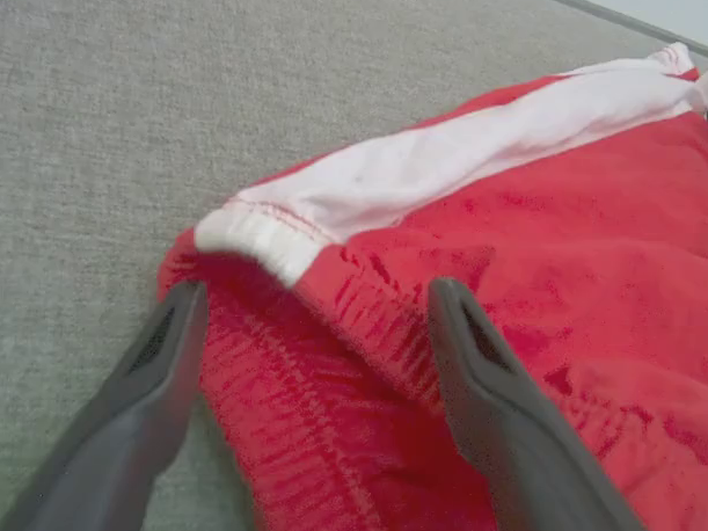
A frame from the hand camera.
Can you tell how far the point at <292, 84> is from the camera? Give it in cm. 17
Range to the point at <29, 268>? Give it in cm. 11
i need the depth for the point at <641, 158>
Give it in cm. 22
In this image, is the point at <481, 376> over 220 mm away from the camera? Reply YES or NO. NO.
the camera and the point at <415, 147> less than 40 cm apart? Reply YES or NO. YES.
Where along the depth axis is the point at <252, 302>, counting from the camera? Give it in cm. 12
